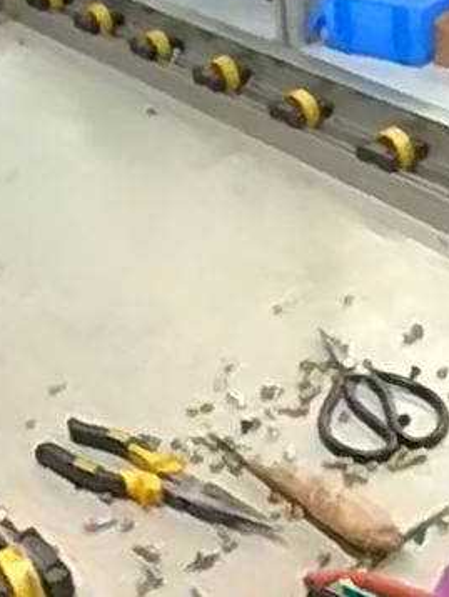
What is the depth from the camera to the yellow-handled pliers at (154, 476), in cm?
84.0
